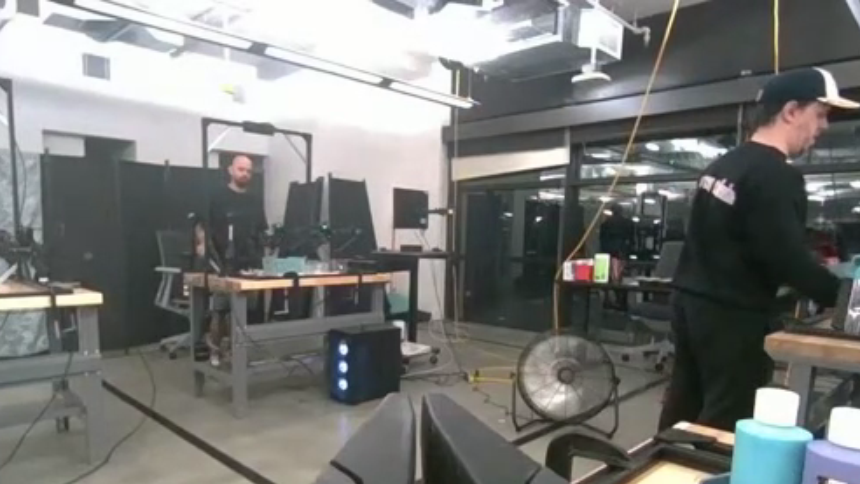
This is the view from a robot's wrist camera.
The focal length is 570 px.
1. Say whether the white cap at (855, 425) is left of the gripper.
no
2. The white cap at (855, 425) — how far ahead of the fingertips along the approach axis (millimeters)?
253 mm
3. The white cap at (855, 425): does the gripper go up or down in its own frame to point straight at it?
down
